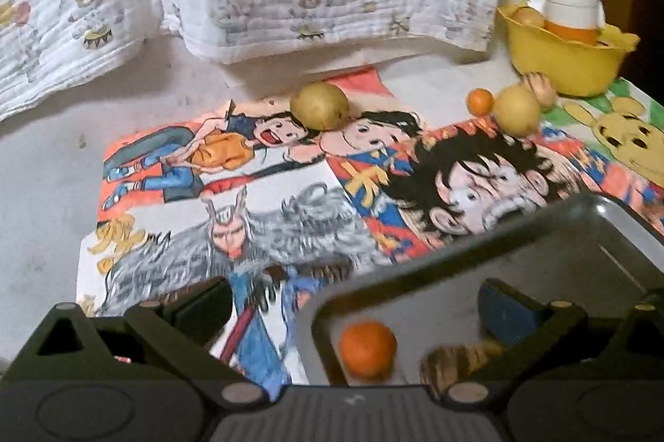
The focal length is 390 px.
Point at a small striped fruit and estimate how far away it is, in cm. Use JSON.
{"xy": [538, 83], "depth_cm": 43.4}
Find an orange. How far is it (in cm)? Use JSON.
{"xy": [368, 349], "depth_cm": 20.8}
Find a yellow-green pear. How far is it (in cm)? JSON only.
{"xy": [320, 106], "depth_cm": 40.7}
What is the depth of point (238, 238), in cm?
31.1
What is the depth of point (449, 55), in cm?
55.8
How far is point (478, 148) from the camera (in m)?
0.396
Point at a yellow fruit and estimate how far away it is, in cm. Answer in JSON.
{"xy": [516, 110], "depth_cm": 39.3}
